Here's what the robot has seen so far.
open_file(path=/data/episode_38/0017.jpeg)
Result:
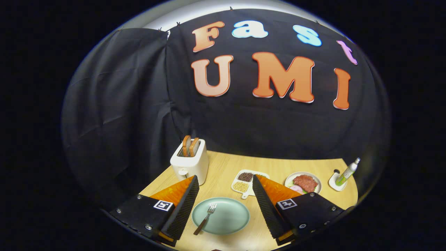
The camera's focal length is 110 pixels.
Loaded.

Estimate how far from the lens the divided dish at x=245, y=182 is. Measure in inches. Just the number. 18.3
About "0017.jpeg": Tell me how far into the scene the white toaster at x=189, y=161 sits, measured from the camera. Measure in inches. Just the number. 16.2
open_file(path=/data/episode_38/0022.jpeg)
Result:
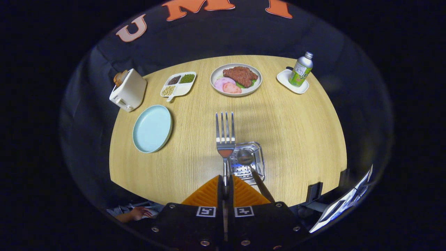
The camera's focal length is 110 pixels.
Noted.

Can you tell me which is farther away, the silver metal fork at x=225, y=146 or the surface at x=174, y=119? surface at x=174, y=119
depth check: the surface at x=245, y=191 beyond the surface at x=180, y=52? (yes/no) No
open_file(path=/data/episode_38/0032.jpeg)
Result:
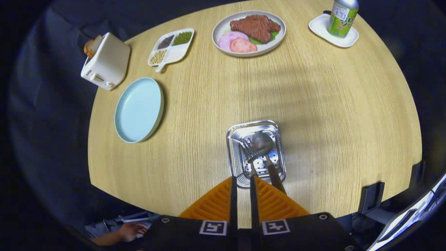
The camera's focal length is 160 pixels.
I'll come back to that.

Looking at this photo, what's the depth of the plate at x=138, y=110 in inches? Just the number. 17.0
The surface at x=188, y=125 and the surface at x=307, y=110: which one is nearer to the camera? surface at x=307, y=110
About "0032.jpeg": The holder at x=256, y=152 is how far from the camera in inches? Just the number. 11.1
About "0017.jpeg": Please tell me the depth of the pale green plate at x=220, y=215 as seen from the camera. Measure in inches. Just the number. 11.9
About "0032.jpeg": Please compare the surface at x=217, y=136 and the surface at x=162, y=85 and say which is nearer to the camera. surface at x=217, y=136
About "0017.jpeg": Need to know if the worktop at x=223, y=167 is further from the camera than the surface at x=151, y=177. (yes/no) No
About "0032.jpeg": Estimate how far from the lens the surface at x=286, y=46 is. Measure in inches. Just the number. 13.1
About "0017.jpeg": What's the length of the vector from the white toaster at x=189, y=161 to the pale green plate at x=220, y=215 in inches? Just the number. 10.5
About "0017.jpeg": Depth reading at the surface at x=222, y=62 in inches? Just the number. 22.9
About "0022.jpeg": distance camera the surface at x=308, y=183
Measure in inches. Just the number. 9.9
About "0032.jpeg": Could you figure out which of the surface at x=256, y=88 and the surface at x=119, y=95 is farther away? surface at x=119, y=95
